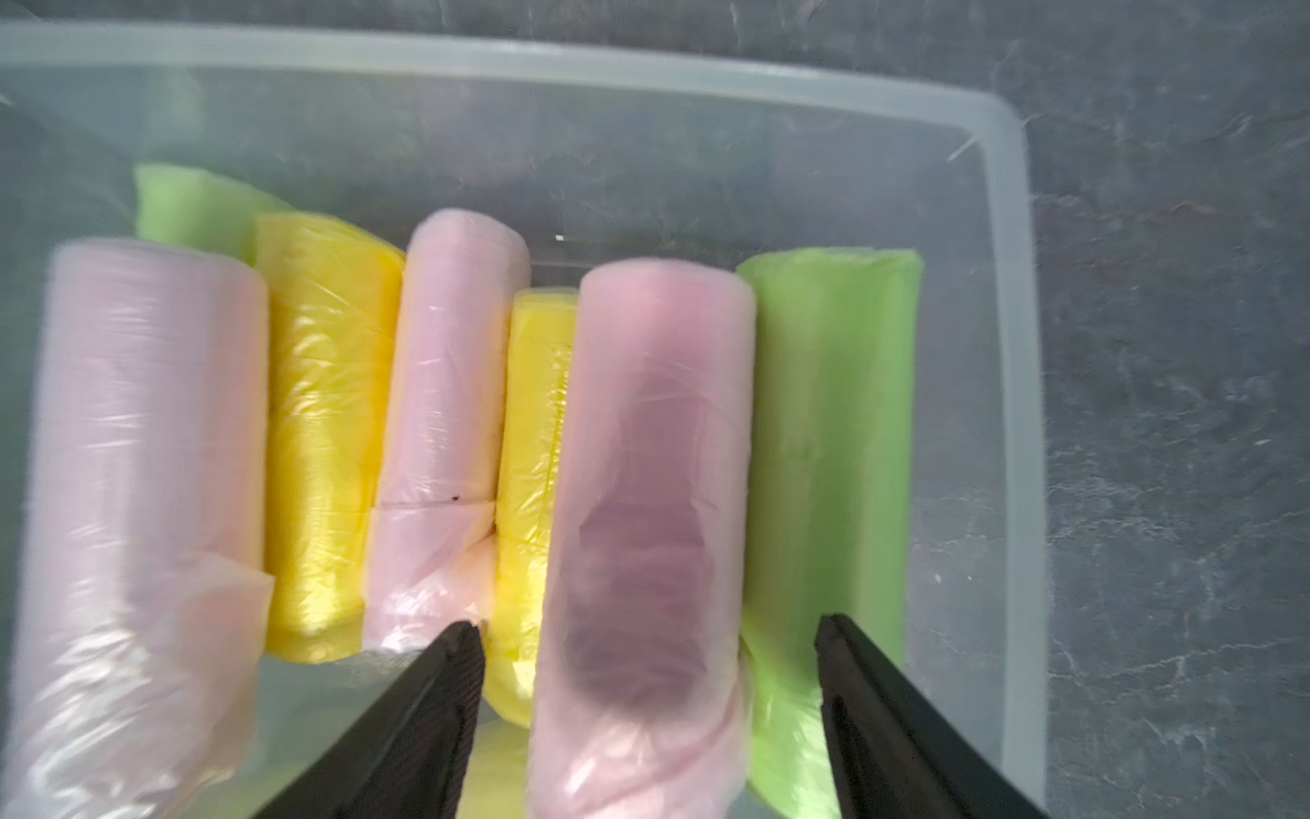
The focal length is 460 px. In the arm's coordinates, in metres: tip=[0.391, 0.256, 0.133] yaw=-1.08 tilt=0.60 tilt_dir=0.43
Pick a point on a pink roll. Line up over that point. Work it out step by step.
Pink roll: at (638, 709)
Where the gripper would land: (645, 630)
Gap right in the image ≈ -0.001 m
Gap up in the image ≈ -0.017 m
Image right, in the arm's axes = (cos(yaw), sin(yaw)) = (cos(-1.08), sin(-1.08)) = (0.471, -0.882)
Image up, in the arm's axes = (-sin(yaw), cos(yaw)) = (0.882, 0.471)
Move = gap right × image right + gap up × image up = -0.001 × (0.471, -0.882) + (-0.017) × (0.882, 0.471) = (-0.015, -0.007) m
Target = tip + move = (0.391, 0.256) + (-0.015, -0.007) = (0.376, 0.249) m
Distance to move = √((-0.015)² + (-0.007)²) = 0.017 m
Lined up before moving (within 0.02 m)? 0.017 < 0.02, so yes
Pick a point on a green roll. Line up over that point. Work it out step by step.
Green roll: at (839, 297)
Where the gripper would land: (645, 630)
Gap right in the image ≈ 0.051 m
Gap up in the image ≈ 0.079 m
Image right, in the arm's axes = (cos(yaw), sin(yaw)) = (cos(-1.08), sin(-1.08)) = (0.471, -0.882)
Image up, in the arm's axes = (-sin(yaw), cos(yaw)) = (0.882, 0.471)
Move = gap right × image right + gap up × image up = 0.051 × (0.471, -0.882) + 0.079 × (0.882, 0.471) = (0.094, -0.008) m
Target = tip + move = (0.391, 0.256) + (0.094, -0.008) = (0.485, 0.248) m
Distance to move = √(0.094² + (-0.008)²) = 0.094 m
Lined up before moving (within 0.02 m)? 0.094 ≥ 0.02, so no
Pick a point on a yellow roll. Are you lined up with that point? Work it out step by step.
Yellow roll: at (329, 268)
Where the gripper would land: (645, 630)
Gap right in the image ≈ -0.106 m
Gap up in the image ≈ 0.099 m
Image right, in the arm's axes = (cos(yaw), sin(yaw)) = (cos(-1.08), sin(-1.08)) = (0.471, -0.882)
Image up, in the arm's axes = (-sin(yaw), cos(yaw)) = (0.882, 0.471)
Move = gap right × image right + gap up × image up = -0.106 × (0.471, -0.882) + 0.099 × (0.882, 0.471) = (0.037, 0.140) m
Target = tip + move = (0.391, 0.256) + (0.037, 0.140) = (0.428, 0.396) m
Distance to move = √(0.037² + 0.140²) = 0.145 m
Lined up (within 0.02 m)? 0.145 ≥ 0.02, so no
